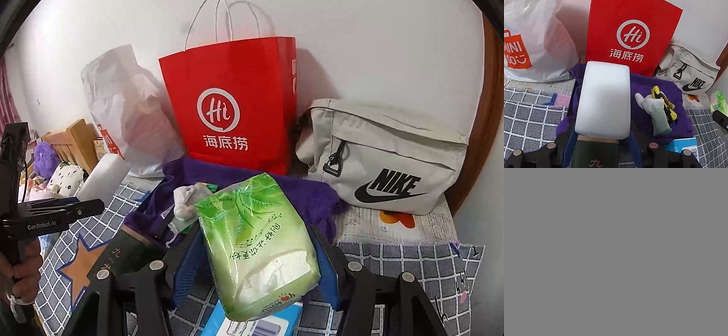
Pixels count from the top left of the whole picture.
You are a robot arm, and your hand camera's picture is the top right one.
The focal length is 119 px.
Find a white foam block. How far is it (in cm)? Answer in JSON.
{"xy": [604, 99], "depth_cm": 11.2}
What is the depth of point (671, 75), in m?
0.366
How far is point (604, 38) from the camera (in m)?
0.280
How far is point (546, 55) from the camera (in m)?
0.223
